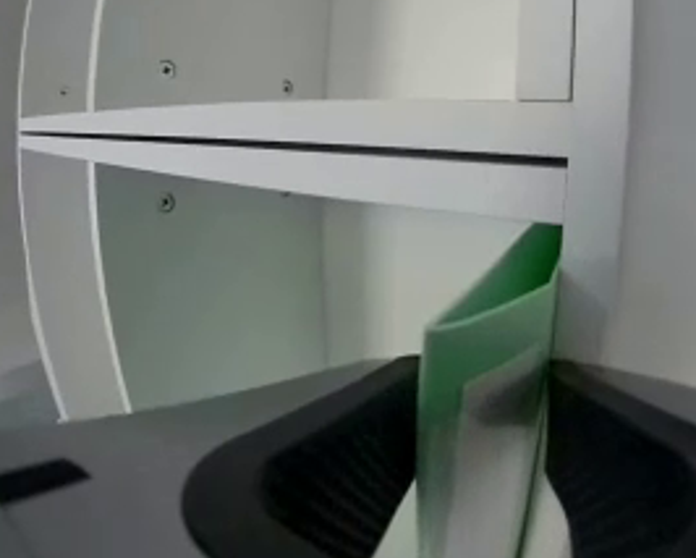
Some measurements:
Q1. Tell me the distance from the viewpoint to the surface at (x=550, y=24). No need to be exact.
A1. 8 cm

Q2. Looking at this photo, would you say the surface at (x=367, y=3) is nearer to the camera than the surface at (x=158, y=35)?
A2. No

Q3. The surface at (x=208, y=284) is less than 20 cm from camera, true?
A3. No

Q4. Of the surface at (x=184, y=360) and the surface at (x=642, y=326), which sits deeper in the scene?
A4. The surface at (x=184, y=360)

